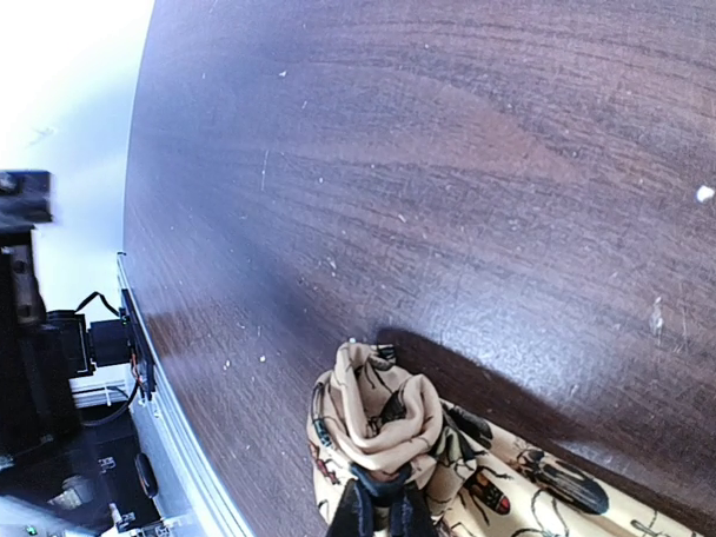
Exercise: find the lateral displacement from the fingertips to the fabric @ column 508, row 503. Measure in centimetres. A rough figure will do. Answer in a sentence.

Lining my fingers up with the fabric @ column 508, row 503 takes a sideways move of 3 centimetres to the right.

